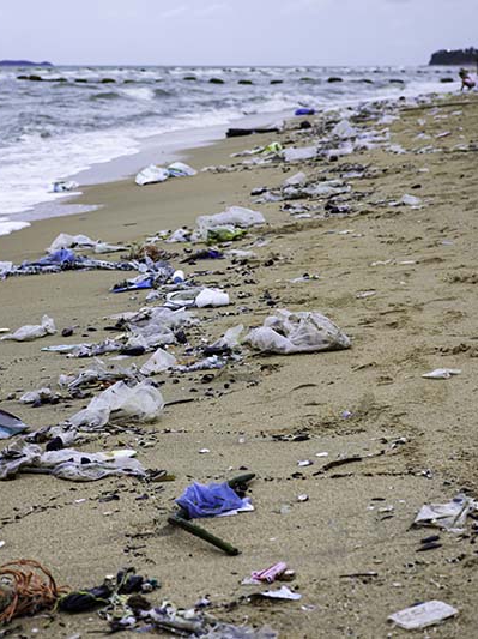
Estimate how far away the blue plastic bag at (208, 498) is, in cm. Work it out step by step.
Edges: (175, 504), (248, 499)
Actual span ~ 25.3 cm
Apparent span = sqrt((248 - 175)**2 + (504 - 499)**2) = 73 px
Focal length ~ 800 px
Depth = focal length * actual span / apparent span = 800 * 25.3 / 73 = 277.3 cm
